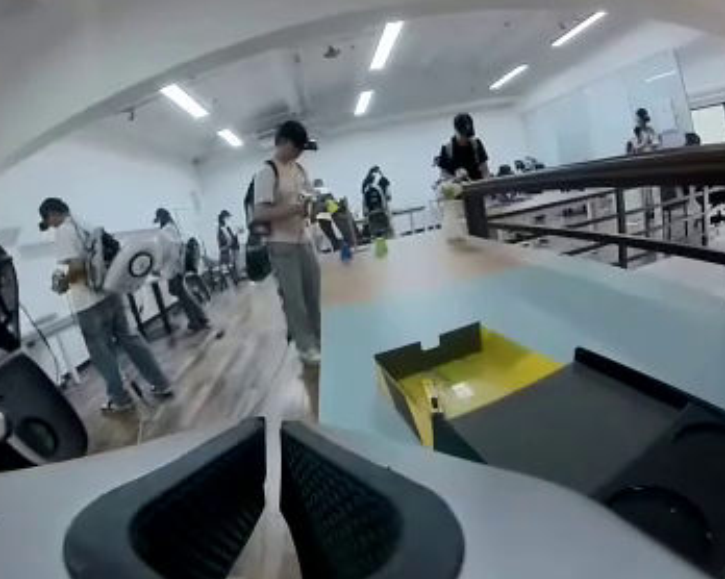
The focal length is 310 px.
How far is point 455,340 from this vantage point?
51.3 centimetres

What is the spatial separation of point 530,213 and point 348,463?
7.222 feet

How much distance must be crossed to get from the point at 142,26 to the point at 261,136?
11.670 feet

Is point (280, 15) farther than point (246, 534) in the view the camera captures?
Yes

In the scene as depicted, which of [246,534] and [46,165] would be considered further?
[46,165]

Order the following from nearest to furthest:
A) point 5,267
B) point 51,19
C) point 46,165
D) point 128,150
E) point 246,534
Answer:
point 246,534
point 5,267
point 51,19
point 46,165
point 128,150

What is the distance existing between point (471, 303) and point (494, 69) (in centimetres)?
582.4

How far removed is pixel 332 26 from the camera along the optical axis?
155.7cm

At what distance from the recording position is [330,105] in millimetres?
4774

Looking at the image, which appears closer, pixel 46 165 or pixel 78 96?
pixel 78 96

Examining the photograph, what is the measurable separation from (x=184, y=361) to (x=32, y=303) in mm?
1541

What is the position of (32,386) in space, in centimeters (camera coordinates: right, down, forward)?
(-114.8, 39.3, 71.6)

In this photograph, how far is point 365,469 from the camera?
0.081 meters

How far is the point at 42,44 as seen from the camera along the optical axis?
1045 mm

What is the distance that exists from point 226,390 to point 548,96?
631.6cm

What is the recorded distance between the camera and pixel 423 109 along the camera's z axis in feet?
16.497

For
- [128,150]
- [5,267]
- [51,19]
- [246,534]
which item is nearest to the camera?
[246,534]

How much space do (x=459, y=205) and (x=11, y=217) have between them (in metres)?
3.477

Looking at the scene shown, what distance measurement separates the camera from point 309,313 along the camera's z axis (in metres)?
2.213

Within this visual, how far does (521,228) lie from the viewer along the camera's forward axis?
1436 millimetres

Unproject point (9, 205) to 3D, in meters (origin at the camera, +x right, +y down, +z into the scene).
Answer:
(-2.992, -0.707, 1.562)

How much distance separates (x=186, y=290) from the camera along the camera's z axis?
315.9 cm

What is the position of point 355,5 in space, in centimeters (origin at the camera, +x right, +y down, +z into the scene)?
(6.1, -164.7, 146.4)
